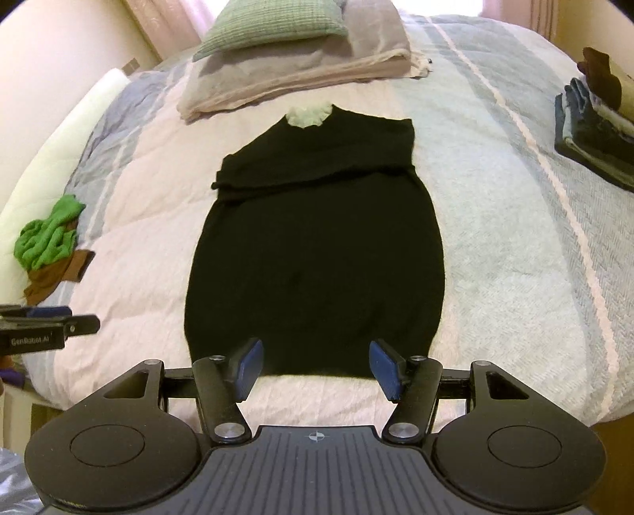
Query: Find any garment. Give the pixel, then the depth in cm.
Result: (312, 253), 45.3 cm
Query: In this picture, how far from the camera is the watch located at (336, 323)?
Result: I'd need a view that shows the watch, and this one doesn't.
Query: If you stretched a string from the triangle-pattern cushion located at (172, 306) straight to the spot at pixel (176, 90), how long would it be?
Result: This photo doesn't show any triangle-pattern cushion.
